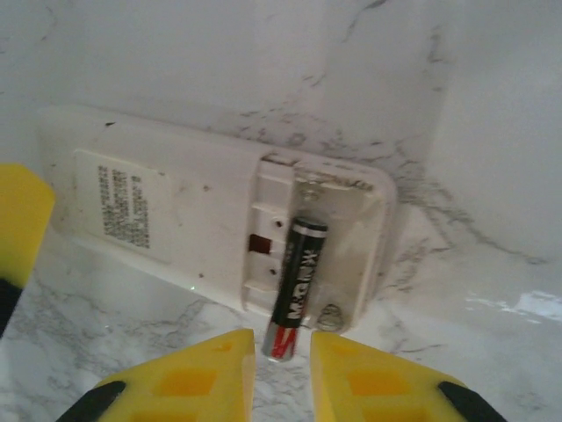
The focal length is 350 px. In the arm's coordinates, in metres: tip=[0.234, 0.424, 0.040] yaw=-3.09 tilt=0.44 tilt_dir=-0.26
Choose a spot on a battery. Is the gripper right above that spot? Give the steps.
Battery: pixel (307, 233)
Where the gripper would land: (296, 327)
Gap right in the image ≈ 0.003 m
Gap up in the image ≈ 0.030 m
Image right, in the arm's axes = (cos(yaw), sin(yaw)) = (cos(-3.09), sin(-3.09)) = (-0.999, -0.052)
Image up, in the arm's axes = (-sin(yaw), cos(yaw)) = (0.052, -0.999)
Move = gap right · image right + gap up · image up = 0.003 · (-0.999, -0.052) + 0.030 · (0.052, -0.999) = (-0.001, -0.030) m
Target = tip + move = (0.234, 0.424) + (-0.001, -0.030) = (0.233, 0.394) m
Distance to move = √((-0.001)² + (-0.030)²) = 0.030 m
Lined up (within 0.02 m)? 0.030 ≥ 0.02, so no
